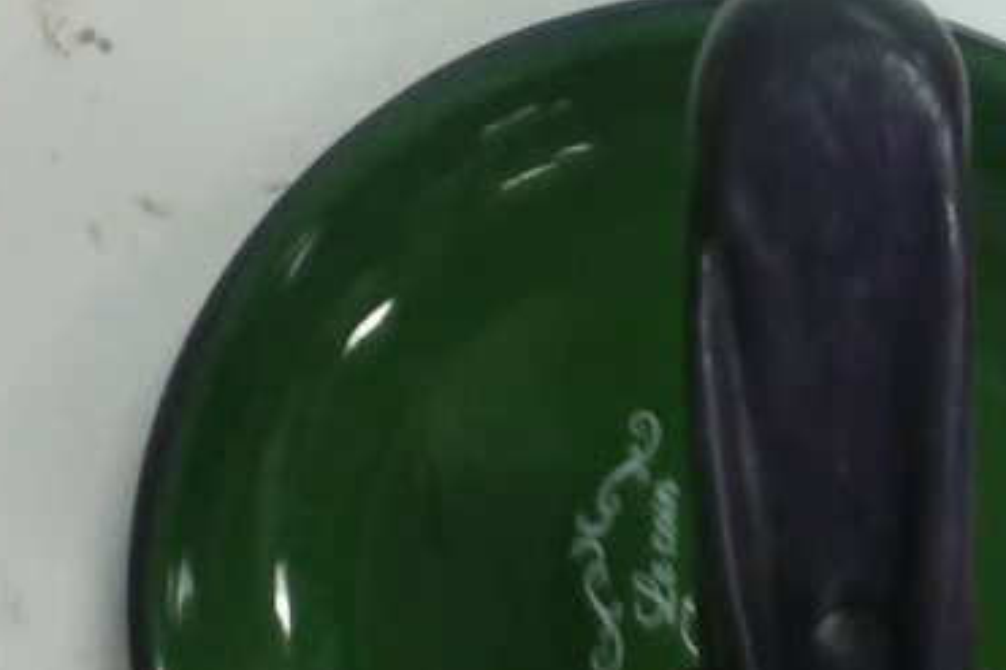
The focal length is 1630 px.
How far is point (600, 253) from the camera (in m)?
0.33
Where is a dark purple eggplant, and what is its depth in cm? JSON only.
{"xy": [828, 80], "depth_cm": 17.0}
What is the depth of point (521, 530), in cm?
32.5
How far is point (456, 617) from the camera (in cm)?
32.3
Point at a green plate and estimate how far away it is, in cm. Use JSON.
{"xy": [424, 397], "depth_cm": 32.8}
